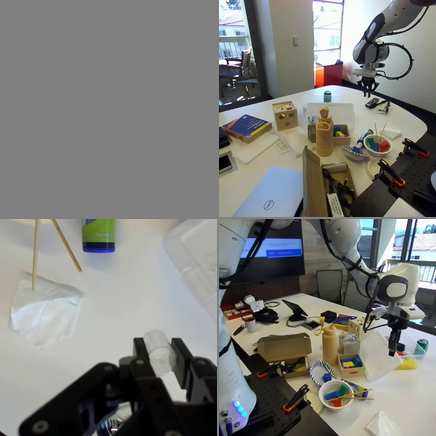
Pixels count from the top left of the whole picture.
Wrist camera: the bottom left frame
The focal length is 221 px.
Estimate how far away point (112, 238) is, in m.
0.324
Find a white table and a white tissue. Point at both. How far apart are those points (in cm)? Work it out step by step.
White table: pixel (110, 315), depth ≈ 40.5 cm
White tissue: pixel (46, 306), depth ≈ 38.8 cm
Offset across the image ≈ 11.2 cm
Depth offset = 40.5 - 38.8 = 1.7 cm
Straight-line distance = √(offset across the image² + depth offset²) = √(11.2² + 1.7²) = 11.3 cm
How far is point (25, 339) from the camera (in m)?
0.436
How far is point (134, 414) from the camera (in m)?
0.091
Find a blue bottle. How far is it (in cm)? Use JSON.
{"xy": [99, 240], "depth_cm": 31.6}
